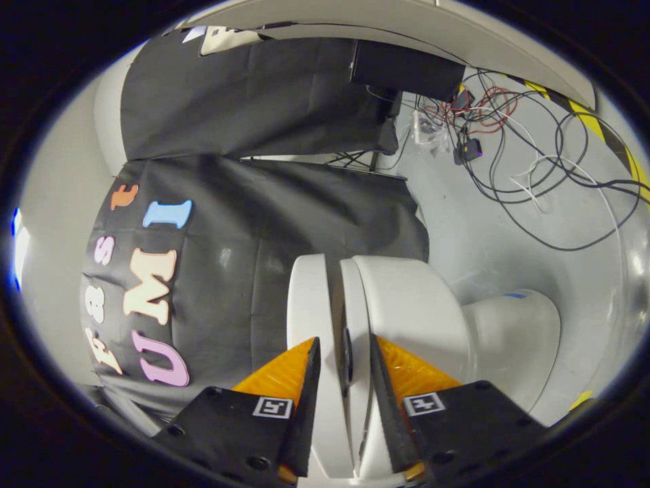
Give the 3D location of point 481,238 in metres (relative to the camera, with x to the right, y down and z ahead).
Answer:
(0.408, -0.020, 0.479)

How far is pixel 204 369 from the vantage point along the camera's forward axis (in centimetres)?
66.6

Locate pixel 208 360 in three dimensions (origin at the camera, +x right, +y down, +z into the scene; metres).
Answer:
(-0.483, 0.521, 0.683)

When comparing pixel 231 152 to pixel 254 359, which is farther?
pixel 231 152

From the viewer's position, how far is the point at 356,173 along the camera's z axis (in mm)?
1051

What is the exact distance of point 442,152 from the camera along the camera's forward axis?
646 millimetres

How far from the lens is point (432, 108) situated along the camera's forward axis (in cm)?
61.4

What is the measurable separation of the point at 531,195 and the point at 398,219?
0.679m

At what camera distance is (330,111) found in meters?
0.899

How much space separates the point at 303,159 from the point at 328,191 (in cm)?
28.3

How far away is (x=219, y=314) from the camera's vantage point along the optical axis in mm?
756

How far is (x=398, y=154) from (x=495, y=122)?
2.575 ft

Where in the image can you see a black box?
(406, 68)

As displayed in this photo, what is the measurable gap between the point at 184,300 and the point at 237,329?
268 mm

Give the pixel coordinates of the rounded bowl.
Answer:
[413, 315]

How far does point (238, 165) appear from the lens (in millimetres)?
1044

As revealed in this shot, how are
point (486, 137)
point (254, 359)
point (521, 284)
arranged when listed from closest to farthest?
point (521, 284) < point (486, 137) < point (254, 359)

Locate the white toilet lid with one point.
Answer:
(309, 298)

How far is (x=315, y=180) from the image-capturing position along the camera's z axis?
1.047 meters

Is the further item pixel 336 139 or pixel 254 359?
pixel 336 139
